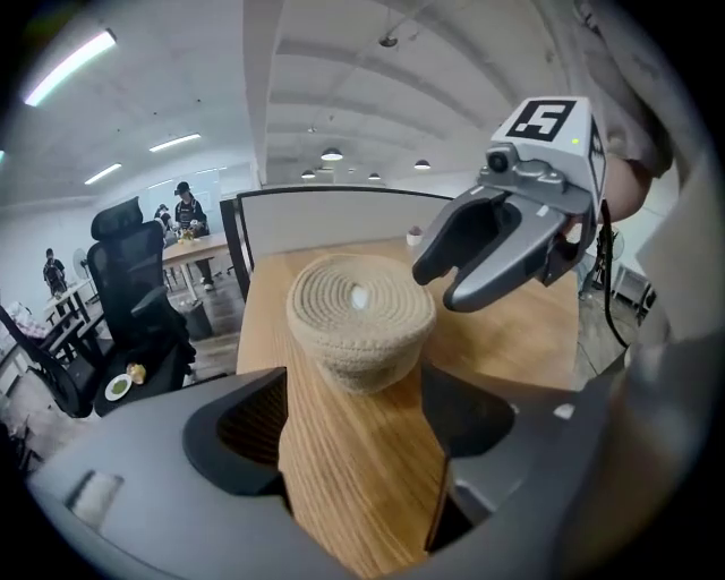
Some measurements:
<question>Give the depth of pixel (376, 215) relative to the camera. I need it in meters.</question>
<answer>0.815</answer>
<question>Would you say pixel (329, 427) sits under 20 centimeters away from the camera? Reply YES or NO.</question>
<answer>YES.</answer>
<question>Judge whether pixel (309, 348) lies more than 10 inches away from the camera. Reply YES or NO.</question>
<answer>NO.</answer>
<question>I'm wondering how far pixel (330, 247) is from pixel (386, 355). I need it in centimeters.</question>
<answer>66.0</answer>
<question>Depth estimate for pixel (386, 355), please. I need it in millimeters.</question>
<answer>124</answer>
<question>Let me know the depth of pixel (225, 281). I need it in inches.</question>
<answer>90.0</answer>
